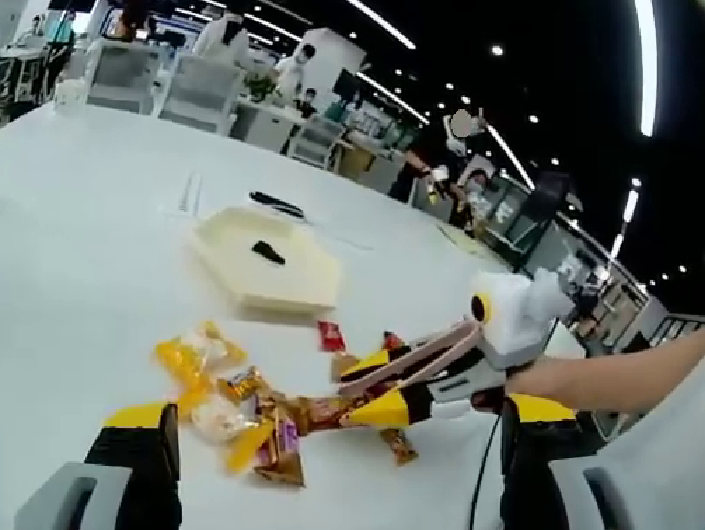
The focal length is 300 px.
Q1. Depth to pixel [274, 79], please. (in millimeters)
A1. 2856 millimeters.

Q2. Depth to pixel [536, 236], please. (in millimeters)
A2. 1820 millimeters.

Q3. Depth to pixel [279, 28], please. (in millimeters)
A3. 4453 millimeters.

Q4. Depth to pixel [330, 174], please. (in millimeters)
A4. 1149 millimeters.

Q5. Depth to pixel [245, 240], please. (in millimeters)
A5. 404 millimeters.

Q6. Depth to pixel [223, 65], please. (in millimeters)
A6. 1262 millimeters.

